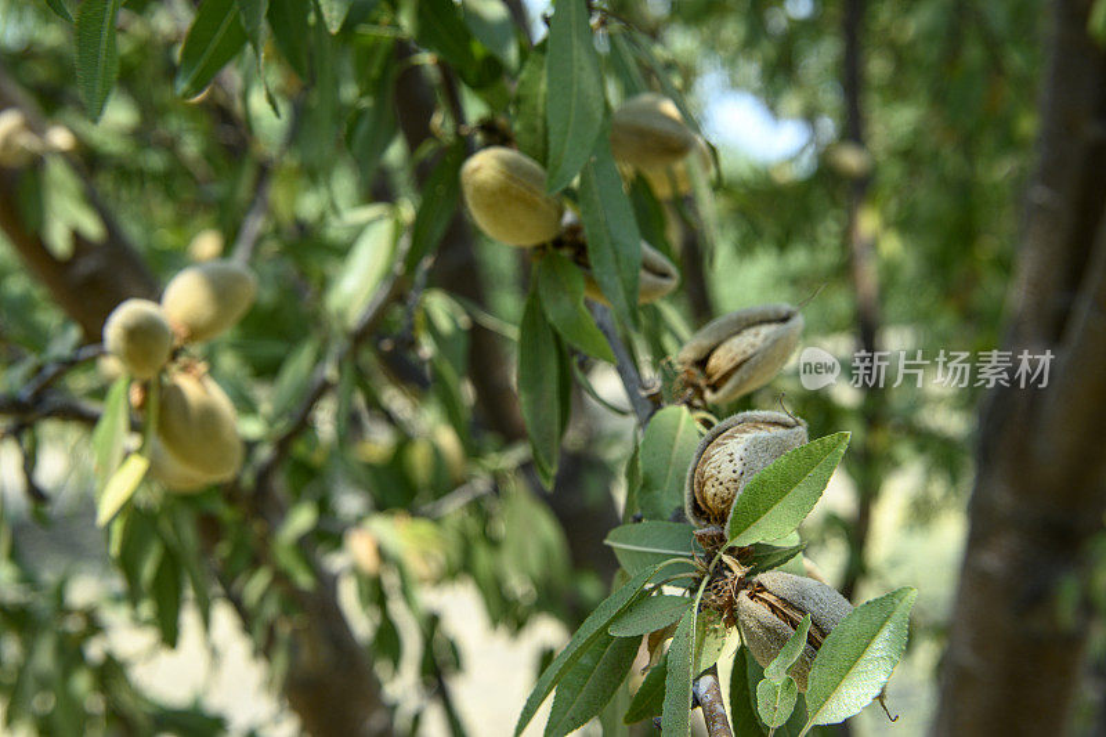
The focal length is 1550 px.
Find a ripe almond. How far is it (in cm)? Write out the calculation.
Location: (736, 461)
Endpoints: (685, 510), (785, 414)
Apparent span = sqrt((785 - 685)**2 + (510 - 414)**2) = 139 px
True span ~ 3.8 cm
Depth = focal length * true span / apparent span = 1550 * 3.8 / 139 = 42.4 cm
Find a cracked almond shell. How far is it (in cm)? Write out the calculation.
Location: (741, 350)
Endpoints: (694, 375), (802, 318)
Apparent span = sqrt((802 - 694)**2 + (375 - 318)**2) = 122 px
True span ~ 3.8 cm
Depth = focal length * true span / apparent span = 1550 * 3.8 / 122 = 48.3 cm
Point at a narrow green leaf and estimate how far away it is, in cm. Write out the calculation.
Location: (539, 383)
Endpoints: (531, 289), (549, 474)
Apparent span = sqrt((549 - 531)**2 + (474 - 289)**2) = 186 px
True span ~ 5.9 cm
Depth = focal length * true span / apparent span = 1550 * 5.9 / 186 = 49.2 cm
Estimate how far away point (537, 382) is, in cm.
49.3
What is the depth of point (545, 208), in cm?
47.9
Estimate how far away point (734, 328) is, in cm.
47.9
